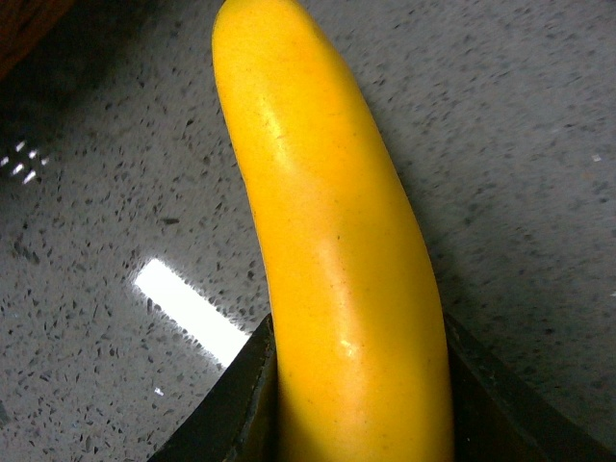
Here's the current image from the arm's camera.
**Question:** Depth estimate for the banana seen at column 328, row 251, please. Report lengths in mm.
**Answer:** Depth: 77 mm.

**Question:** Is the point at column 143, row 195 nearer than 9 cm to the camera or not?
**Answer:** No

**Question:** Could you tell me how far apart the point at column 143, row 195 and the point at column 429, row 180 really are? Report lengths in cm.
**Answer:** Just about 10.3 cm.

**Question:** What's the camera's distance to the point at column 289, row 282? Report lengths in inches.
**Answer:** 3.2 in from the camera.

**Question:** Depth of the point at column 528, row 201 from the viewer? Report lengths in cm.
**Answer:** Somewhere near 12.8 cm.

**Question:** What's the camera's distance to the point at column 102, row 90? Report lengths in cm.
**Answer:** Maybe 15.2 cm.

